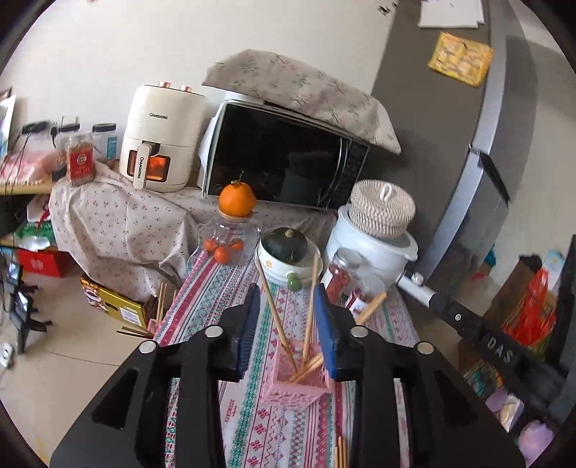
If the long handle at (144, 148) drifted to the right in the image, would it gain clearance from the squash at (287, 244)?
no
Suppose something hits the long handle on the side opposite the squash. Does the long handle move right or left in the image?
right
